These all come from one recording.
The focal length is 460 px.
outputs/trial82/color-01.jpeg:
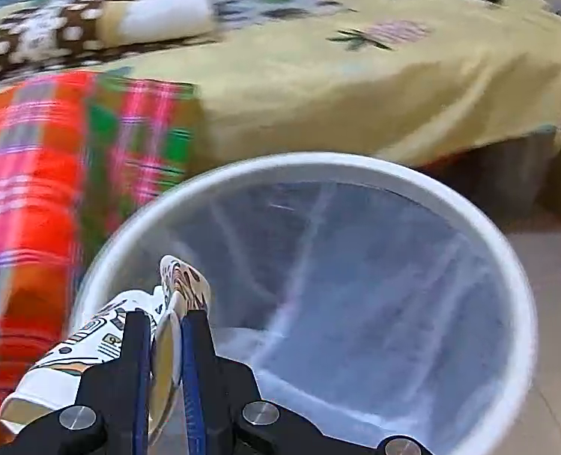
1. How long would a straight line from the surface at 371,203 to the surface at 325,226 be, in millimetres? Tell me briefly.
About 41 mm.
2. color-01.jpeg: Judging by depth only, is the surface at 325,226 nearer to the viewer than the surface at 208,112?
yes
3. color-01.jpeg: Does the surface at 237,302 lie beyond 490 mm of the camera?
no
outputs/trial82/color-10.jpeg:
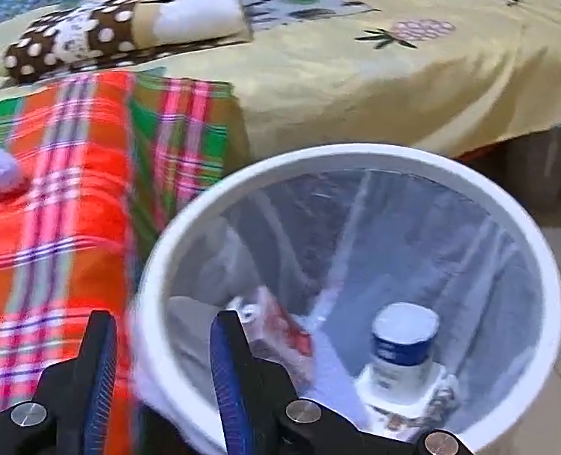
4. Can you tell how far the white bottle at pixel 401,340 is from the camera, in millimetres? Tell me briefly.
About 307 mm from the camera.
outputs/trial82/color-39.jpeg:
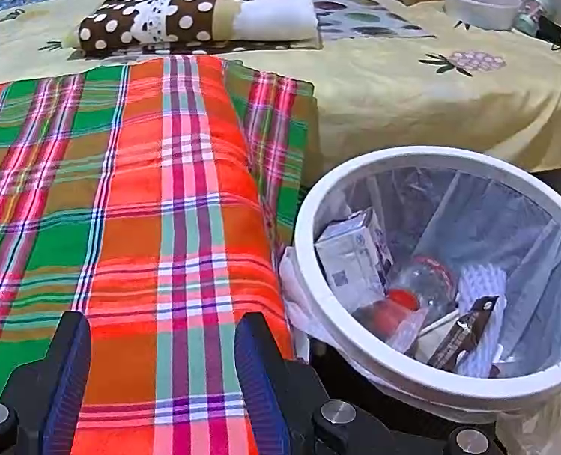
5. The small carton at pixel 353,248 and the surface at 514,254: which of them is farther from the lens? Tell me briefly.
The surface at 514,254 lies farther out.
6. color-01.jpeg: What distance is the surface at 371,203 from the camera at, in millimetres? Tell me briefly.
About 321 mm.
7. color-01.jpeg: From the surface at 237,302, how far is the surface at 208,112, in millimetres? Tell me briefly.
The distance is about 316 mm.
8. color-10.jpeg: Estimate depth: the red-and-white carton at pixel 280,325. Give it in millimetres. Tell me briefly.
I'd say 328 mm.
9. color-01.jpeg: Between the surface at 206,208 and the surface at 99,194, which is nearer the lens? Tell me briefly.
Going with the surface at 206,208.
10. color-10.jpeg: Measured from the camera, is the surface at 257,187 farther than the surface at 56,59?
no
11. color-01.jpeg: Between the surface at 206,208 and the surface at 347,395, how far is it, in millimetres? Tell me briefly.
About 185 mm.
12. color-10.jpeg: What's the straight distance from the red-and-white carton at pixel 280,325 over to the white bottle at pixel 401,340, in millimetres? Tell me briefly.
Just about 88 mm.
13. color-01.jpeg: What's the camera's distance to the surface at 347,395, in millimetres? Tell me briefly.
Looks like 349 mm.
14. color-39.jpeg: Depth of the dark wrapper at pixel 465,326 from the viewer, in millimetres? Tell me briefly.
306 mm or so.
